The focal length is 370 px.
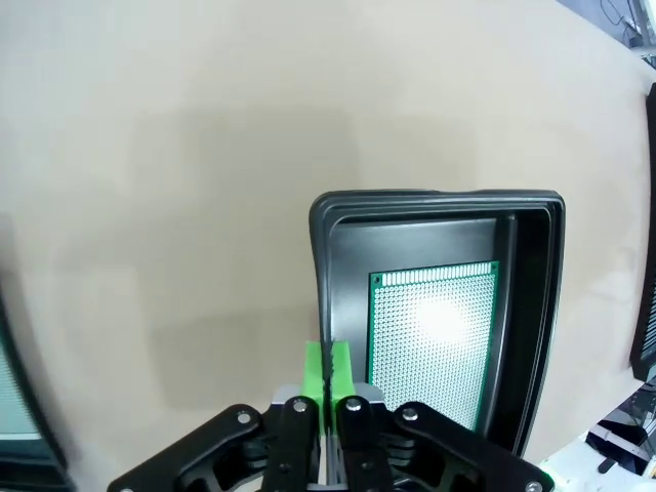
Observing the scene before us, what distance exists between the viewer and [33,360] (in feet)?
0.615

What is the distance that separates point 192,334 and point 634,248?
22.01 inches

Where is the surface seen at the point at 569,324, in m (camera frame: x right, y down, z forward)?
(0.277, 0.084, 0.355)

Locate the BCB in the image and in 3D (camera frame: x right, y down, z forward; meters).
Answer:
(434, 338), at (0.051, 0.042, 0.170)

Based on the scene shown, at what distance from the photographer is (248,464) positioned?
90 mm

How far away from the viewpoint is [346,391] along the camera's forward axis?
11.5 centimetres

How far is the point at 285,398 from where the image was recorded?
111 millimetres

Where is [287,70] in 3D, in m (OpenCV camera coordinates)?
(-0.027, -0.118, 0.220)

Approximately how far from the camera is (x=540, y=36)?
0.290 meters

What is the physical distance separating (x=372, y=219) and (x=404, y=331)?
5.5 cm

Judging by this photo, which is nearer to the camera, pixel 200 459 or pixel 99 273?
pixel 200 459

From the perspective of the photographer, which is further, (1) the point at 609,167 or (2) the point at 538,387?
(1) the point at 609,167

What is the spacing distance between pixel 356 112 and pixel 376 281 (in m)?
0.134

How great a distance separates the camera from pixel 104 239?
198 millimetres

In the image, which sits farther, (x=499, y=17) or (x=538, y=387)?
(x=499, y=17)

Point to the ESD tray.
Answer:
[325,276]

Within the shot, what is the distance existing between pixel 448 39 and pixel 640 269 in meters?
0.451

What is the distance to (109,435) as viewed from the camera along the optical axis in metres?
0.211

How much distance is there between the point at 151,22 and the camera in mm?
185
